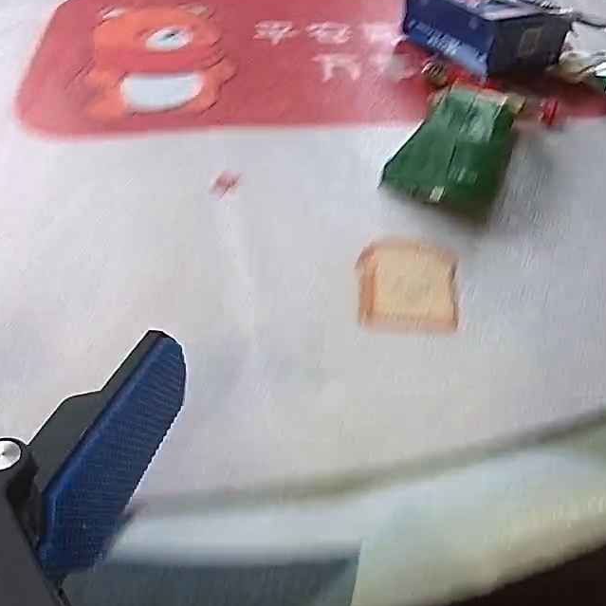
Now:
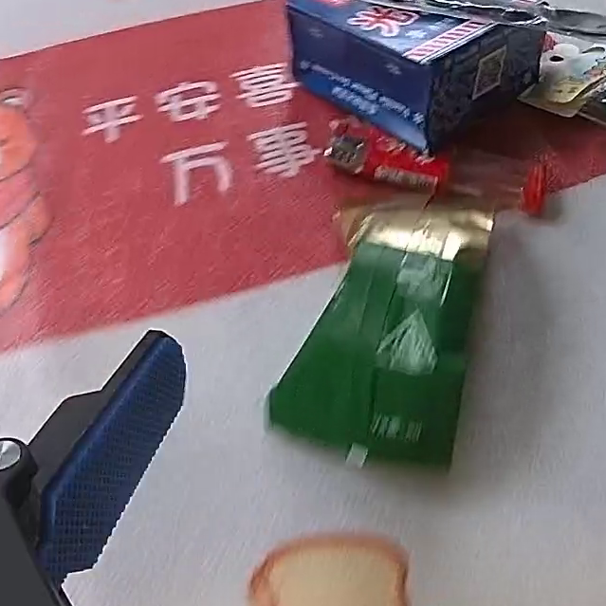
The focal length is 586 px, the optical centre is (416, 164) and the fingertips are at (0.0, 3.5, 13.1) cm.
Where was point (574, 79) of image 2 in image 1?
[582, 63]
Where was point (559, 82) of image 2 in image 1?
[571, 64]
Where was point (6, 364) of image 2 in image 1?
[199, 139]
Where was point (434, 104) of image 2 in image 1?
[494, 49]
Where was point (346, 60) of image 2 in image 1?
[442, 19]
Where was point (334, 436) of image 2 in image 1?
[423, 182]
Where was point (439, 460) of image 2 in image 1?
[480, 218]
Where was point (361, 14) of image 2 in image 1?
out of view
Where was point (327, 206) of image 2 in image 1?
[420, 97]
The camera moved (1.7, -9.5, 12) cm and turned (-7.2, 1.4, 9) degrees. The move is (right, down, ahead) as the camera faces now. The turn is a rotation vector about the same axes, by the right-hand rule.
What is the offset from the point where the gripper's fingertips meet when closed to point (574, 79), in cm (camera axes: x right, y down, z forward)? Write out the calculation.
Same point in image 1: (582, 63)
Lens distortion: small
Corrected for the turn = (582, 63) rotated by (7.2, -1.4, -9) degrees = (548, -38)
Parallax in y = -38 − 79 = -117 px
Pixels from centre = -38 − 164 = -202 px
Depth = (focal length × move down − pixels from centre × move ahead) ÷ parallax = (586 × (-9.5) − (-202) × 12) ÷ (-117) = (-5567 − (-2424)) ÷ (-117) = -3143 ÷ (-117) = 26.9 cm
Right of the camera ≈ 7.5 cm
Down from the camera ≈ -4.1 cm
From the fingertips = (right, down, depth) − fingertips = (7.5, -4.1, 26.9) − (0.0, 3.5, 13.1) = (7.5, -7.6, 13.8) cm
Between the fingers? no
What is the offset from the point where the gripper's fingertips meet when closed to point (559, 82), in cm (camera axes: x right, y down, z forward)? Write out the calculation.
Same point in image 1: (571, 64)
Lens distortion: small
Corrected for the turn = (571, 64) rotated by (7.2, -1.4, -9) degrees = (537, -36)
Parallax in y = -36 − 82 = -118 px
Pixels from centre = -36 − 164 = -200 px
Depth = (focal length × move down − pixels from centre × move ahead) ÷ parallax = (586 × (-9.5) − (-200) × 12) ÷ (-118) = (-5567 − (-2400)) ÷ (-118) = -3167 ÷ (-118) = 26.8 cm
Right of the camera ≈ 6.7 cm
Down from the camera ≈ -3.9 cm
From the fingertips = (right, down, depth) − fingertips = (6.7, -3.9, 26.8) − (0.0, 3.5, 13.1) = (6.7, -7.4, 13.7) cm
Between the fingers? no
